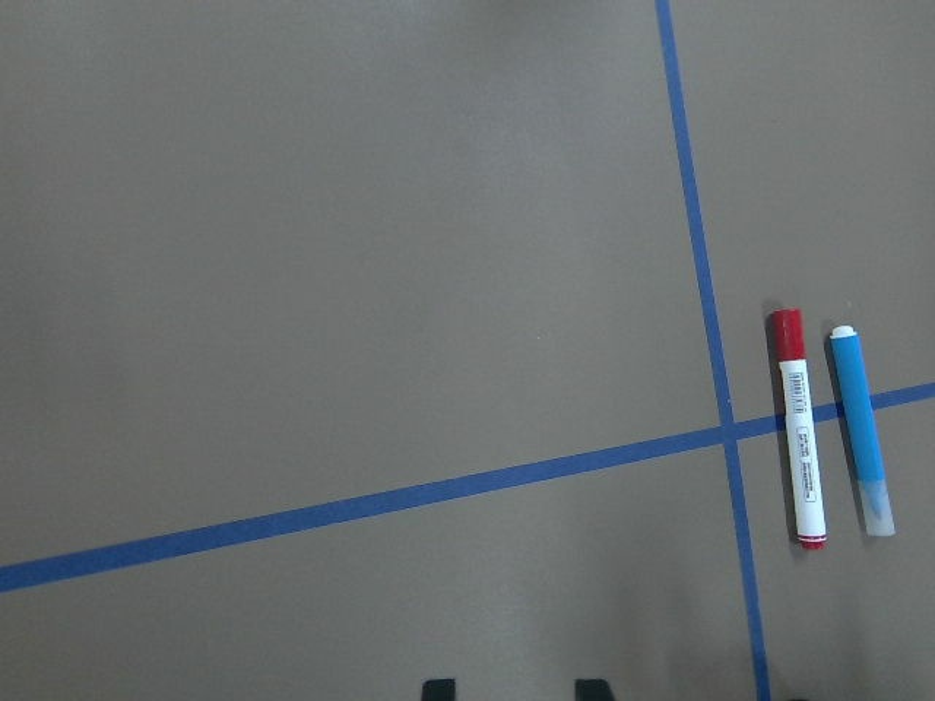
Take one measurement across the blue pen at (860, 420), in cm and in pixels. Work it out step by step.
Real size: about 13.4 cm
Endpoints: (842, 325), (882, 535)
Size in pixels = sqrt((882 - 842)^2 + (535 - 325)^2) = 214 px
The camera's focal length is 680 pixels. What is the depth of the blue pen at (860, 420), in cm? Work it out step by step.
Distance from the camera = focal length * real size / size in pixels = 680 * 13.4 / 214 = 42.6 cm
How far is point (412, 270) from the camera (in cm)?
33.4
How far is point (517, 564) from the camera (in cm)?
34.3
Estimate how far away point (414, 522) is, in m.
0.326
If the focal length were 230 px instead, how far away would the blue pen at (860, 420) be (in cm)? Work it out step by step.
Distance from the camera = focal length * real size / size in pixels = 230 * 13.4 / 214 = 14.4 cm
